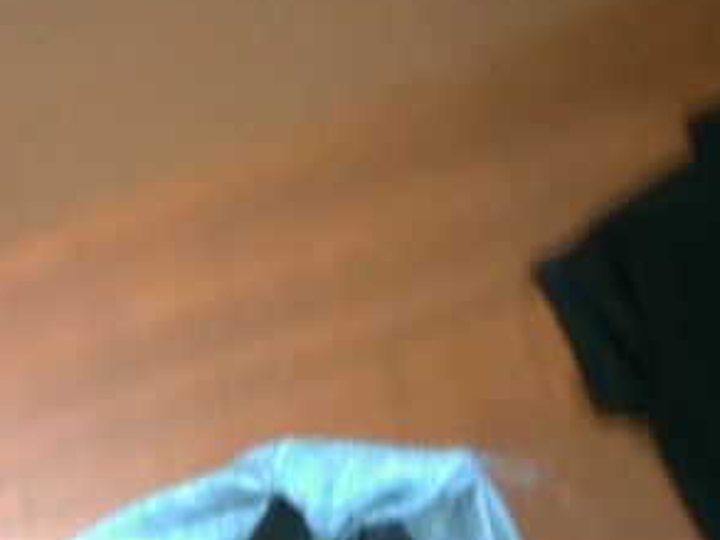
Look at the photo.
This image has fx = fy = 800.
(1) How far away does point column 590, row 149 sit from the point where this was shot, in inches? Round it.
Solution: 28 in
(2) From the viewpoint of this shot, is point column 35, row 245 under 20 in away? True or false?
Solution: False
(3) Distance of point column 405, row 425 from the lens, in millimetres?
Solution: 613 mm
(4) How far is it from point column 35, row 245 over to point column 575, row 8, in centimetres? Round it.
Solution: 62 cm
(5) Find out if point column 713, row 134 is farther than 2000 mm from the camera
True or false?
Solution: False
